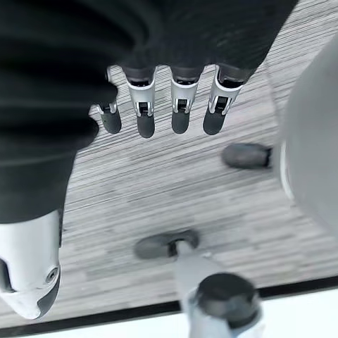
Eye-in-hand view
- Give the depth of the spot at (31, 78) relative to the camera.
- 5.8cm
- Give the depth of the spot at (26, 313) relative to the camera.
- 13.0cm
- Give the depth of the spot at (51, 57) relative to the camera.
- 5.9cm
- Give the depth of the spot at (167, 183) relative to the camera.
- 58.3cm
